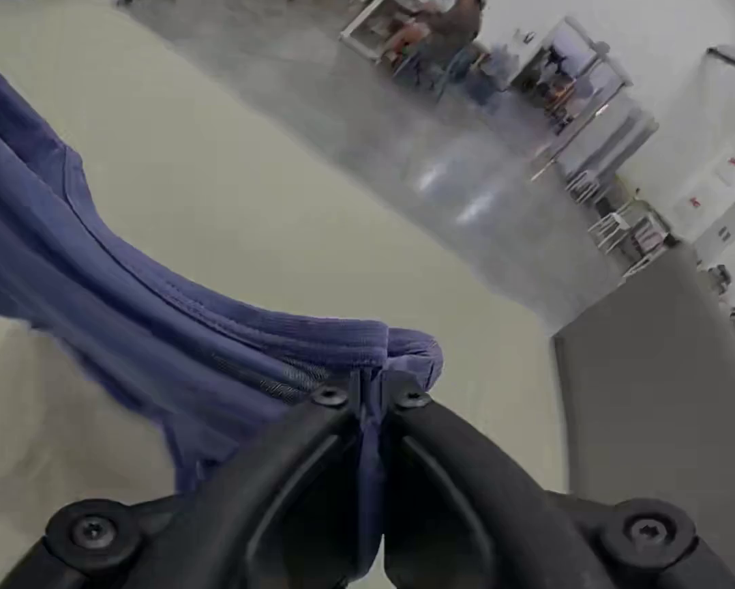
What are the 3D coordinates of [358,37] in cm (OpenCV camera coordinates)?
(-10.0, -279.5, 359.9)

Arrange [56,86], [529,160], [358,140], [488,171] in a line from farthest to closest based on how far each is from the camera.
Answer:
[529,160] → [488,171] → [358,140] → [56,86]

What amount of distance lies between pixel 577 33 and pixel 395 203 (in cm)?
568.4

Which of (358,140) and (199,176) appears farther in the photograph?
(358,140)

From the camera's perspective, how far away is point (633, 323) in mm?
889

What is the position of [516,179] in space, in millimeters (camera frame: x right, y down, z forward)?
(1675, -1223, 3978)

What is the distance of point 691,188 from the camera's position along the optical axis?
5.649 meters

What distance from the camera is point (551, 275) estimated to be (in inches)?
115.86

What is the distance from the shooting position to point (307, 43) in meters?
2.794

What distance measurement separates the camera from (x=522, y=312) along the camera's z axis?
1.147m

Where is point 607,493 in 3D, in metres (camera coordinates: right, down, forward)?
(0.510, 0.467, 0.690)

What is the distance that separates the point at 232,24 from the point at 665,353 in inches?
120.44

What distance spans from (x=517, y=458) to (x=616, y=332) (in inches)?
17.91

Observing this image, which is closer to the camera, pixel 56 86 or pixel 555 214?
pixel 56 86

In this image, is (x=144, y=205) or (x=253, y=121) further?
(x=253, y=121)

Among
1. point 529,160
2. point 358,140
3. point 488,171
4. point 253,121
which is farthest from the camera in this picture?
point 529,160

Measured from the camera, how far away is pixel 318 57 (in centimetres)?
273.1

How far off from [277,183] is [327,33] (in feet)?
11.201

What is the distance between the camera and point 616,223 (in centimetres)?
485.7

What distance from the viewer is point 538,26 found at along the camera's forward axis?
4.774 meters

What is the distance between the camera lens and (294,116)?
2.000 m

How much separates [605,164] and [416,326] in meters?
5.962

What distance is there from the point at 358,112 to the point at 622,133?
15.463 ft
